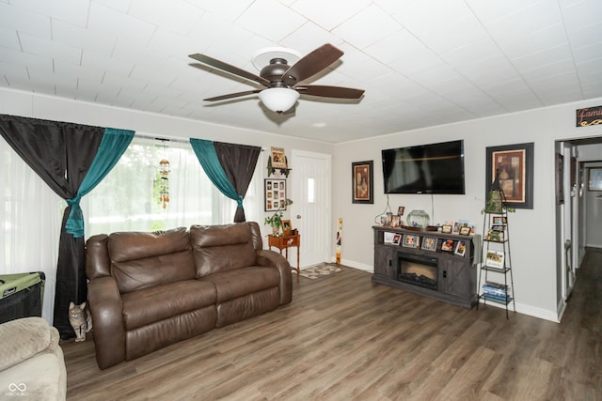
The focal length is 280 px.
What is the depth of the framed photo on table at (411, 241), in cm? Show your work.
Opposite edges: (402, 241), (420, 241)
Actual size ≈ 27.0 cm
Size in pixels = 420 − 402 = 18 px
Distance = focal length × actual size ÷ size in pixels = 280 × 27.0 ÷ 18 = 420.0 cm
